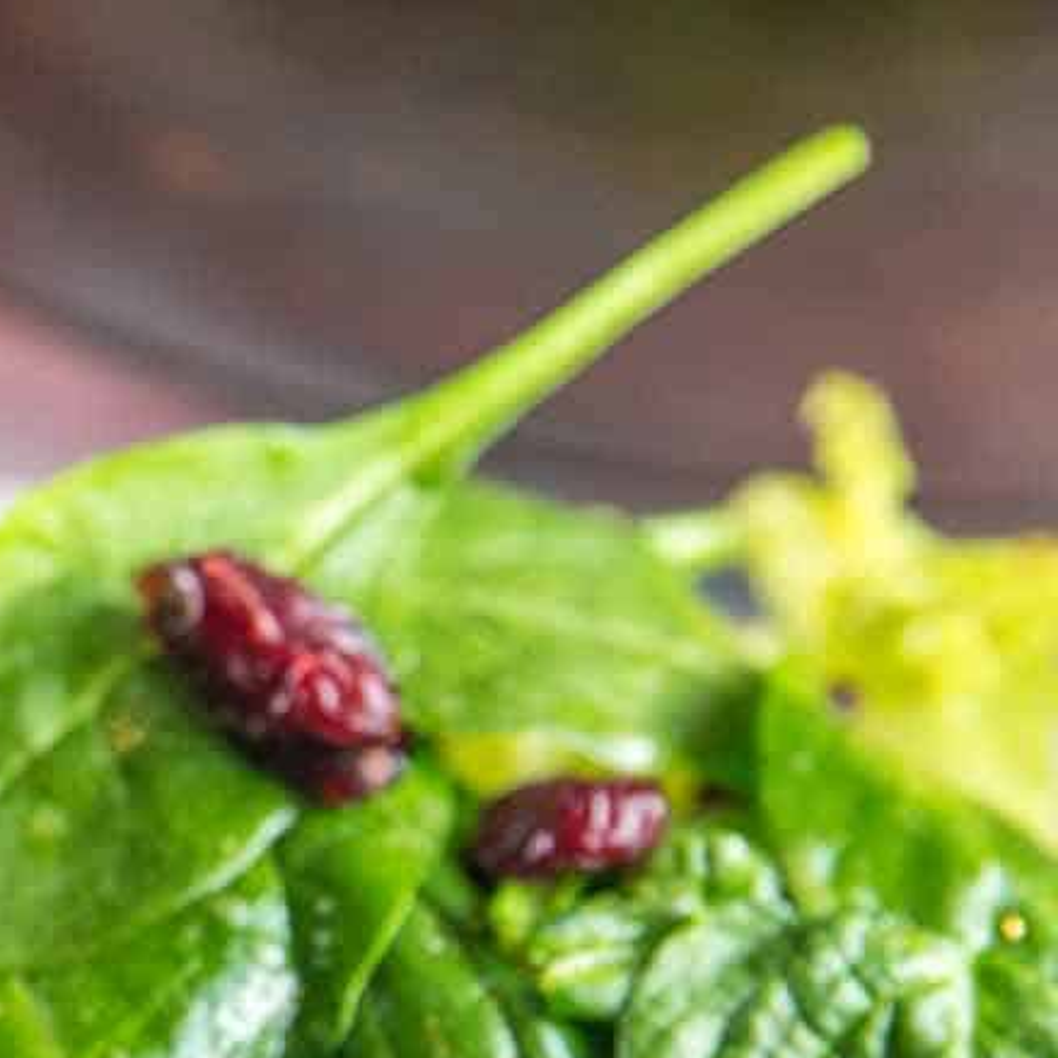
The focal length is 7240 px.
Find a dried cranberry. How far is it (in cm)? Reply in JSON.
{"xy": [278, 672], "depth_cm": 49.9}
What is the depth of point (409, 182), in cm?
61.6
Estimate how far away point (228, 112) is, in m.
0.619
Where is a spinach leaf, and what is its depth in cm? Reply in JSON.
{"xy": [61, 665], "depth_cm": 50.7}
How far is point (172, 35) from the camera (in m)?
0.613
